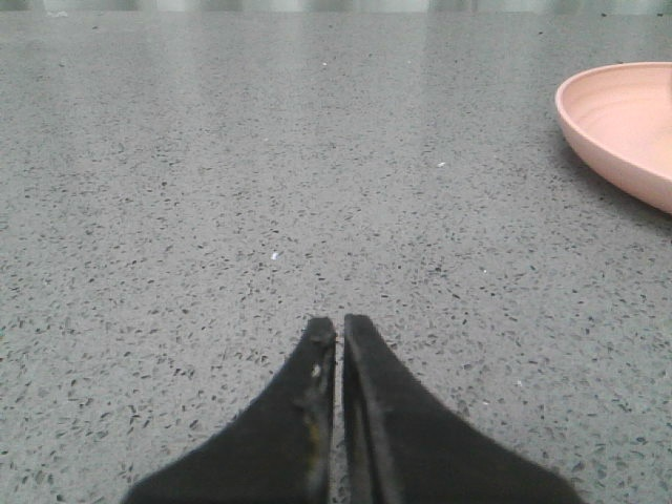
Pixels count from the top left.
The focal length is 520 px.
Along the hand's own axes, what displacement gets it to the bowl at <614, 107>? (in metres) Right: 0.183 metres, up: 0.028 metres, forward: 0.243 metres
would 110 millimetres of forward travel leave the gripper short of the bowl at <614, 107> Yes
